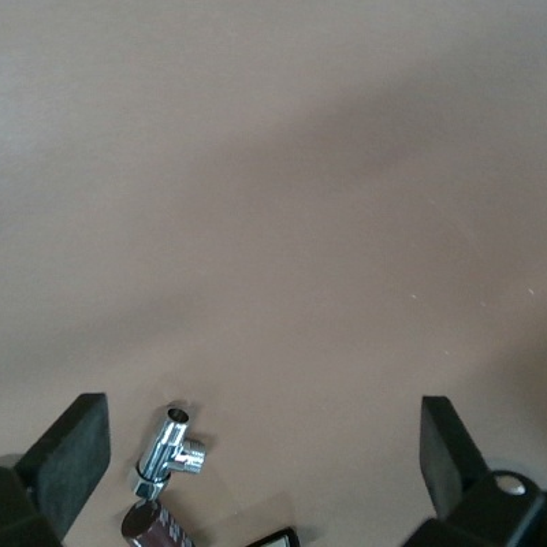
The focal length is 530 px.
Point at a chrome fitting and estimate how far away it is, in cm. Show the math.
Pixel: (171, 449)
Edge pixels: (148, 446), (196, 474)
Size in pixels = √((196 - 148)² + (474 - 446)²) = 56 px
True size ≈ 3.8 cm
Depth = focal length × true size / size in pixels = 530 × 3.8 / 56 = 36.0 cm
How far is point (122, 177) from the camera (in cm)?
29.5
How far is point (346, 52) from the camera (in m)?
0.293
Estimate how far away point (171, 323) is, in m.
0.328
